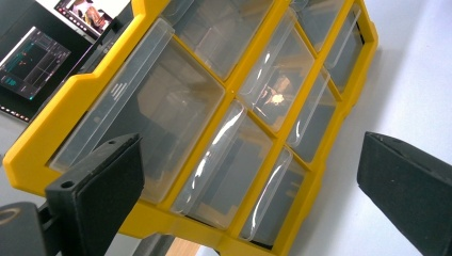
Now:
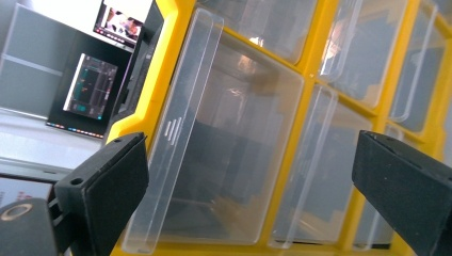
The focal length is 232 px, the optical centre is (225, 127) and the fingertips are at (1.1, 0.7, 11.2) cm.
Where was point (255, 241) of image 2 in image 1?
[159, 201]
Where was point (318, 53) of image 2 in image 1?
[240, 78]
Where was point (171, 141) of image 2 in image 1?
[114, 97]
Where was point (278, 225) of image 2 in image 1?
[179, 201]
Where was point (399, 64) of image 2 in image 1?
[299, 106]
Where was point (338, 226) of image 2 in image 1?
[231, 218]
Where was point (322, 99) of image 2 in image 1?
[236, 110]
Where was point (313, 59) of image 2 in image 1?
[236, 81]
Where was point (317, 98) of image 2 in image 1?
[233, 109]
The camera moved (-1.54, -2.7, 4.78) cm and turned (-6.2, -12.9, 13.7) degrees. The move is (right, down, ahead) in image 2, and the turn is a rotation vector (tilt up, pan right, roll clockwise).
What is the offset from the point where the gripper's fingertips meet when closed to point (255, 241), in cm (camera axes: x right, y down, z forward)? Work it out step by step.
In image 1: (159, 201)
Lens distortion: small
Corrected for the turn = (159, 201) rotated by (6.2, 12.9, -13.7) degrees = (229, 179)
Disparity in y = 179 - 241 = -62 px
Pixels from centre = 179 - 127 = 52 px
Depth = (focal length * move down - pixels from centre * move ahead) / disparity = (232 * (-2.7) - 52 * 4.78) / (-62) = (-626.4 - 248.56) / (-62) = -874.96 / (-62) = 14.1 cm
Right of the camera = (x - centre x) * depth / focal length = (255 - 225) * 14.1 / 232 = 1.8 cm
Down from the camera = (y - centre y) * depth / focal length = (241 - 127) * 14.1 / 232 = 6.9 cm
From the fingertips = (right, down, depth) - fingertips = (1.8, 6.9, 14.1) - (1.1, 0.7, 11.2) = (0.7, 6.2, 2.9) cm
Between the fingers? no
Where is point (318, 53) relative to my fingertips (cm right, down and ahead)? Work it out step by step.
In image 1: (240, 78)
Lens distortion: small
Corrected for the turn = (240, 78) rotated by (6.2, 12.9, -13.7) degrees = (279, 40)
Disparity in x = 279 - 318 = -39 px
Pixels from centre = 279 - 225 = 54 px
Depth = (focal length * move right - pixels from centre * move ahead) / disparity = (232 * (-1.54) - 54 * 4.78) / (-39) = (-357.28 - 258.12) / (-39) = -615.4 / (-39) = 15.8 cm
Right of the camera = (x - centre x) * depth / focal length = (318 - 225) * 15.8 / 232 = 6.3 cm
Down from the camera = (y - centre y) * depth / focal length = (53 - 127) * 15.8 / 232 = -5.0 cm
From the fingertips = (right, down, depth) - fingertips = (6.3, -5.0, 15.8) - (1.1, 0.7, 11.2) = (5.2, -5.7, 4.6) cm
Between the fingers? no
